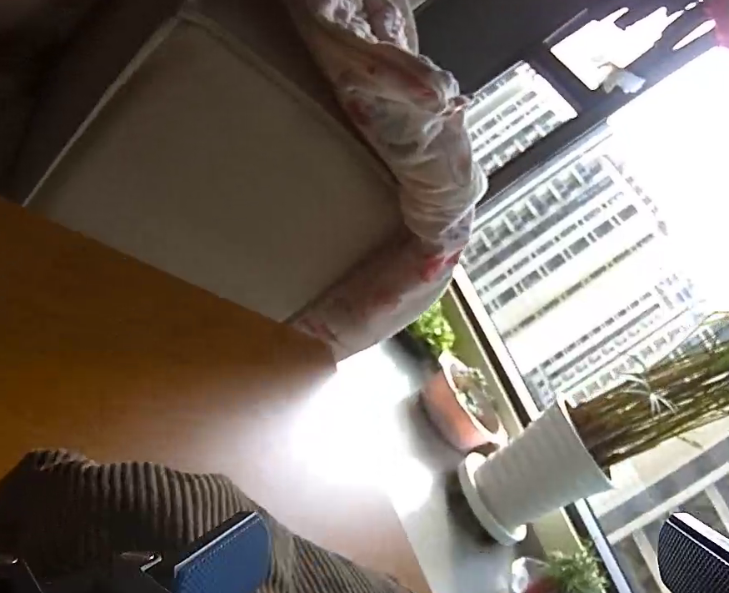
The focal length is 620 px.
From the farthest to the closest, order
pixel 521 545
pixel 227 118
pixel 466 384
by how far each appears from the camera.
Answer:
pixel 466 384, pixel 521 545, pixel 227 118

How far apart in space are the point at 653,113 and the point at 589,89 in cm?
34.5

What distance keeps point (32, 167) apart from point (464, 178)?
10.94 inches

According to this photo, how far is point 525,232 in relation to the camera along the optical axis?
2716 mm

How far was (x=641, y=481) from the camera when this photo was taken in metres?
2.069

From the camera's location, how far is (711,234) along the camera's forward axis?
85.71 inches

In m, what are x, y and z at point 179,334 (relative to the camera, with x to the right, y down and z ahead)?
(-0.103, 0.019, 0.338)

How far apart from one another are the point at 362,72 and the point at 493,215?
2.617m

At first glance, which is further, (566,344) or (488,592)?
(566,344)

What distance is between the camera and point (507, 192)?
2.831 m

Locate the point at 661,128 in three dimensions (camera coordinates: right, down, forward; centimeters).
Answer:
(125.7, -76.3, 243.2)

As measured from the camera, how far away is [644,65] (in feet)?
8.156

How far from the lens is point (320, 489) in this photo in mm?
353

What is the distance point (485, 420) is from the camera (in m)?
2.111

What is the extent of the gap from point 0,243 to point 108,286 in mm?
67

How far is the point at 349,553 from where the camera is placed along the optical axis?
33.2 centimetres

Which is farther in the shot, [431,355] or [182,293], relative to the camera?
[431,355]

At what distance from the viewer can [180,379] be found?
313 mm

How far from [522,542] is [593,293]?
107.6cm

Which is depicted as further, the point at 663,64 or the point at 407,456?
the point at 663,64

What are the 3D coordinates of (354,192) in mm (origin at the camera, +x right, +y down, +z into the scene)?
(-8, -70, 415)

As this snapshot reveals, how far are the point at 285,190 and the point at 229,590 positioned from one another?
0.316 m

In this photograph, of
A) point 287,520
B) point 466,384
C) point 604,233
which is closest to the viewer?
point 287,520
